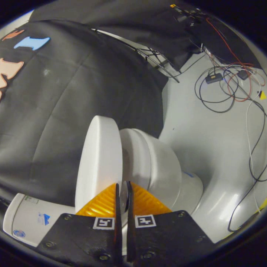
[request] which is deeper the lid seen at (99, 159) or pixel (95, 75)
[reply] Pixel (95, 75), it's more distant.
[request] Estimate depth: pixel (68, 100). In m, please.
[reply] Maybe 0.581 metres.
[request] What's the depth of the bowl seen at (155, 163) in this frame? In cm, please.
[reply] The bowl seen at (155, 163) sits about 20.1 centimetres away.
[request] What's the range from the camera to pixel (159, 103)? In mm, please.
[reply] That's 878 millimetres.
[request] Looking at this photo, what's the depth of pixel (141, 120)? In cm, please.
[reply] The depth is 78.6 centimetres.
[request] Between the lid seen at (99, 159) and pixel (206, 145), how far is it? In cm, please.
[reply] I'd say 52.7 centimetres.
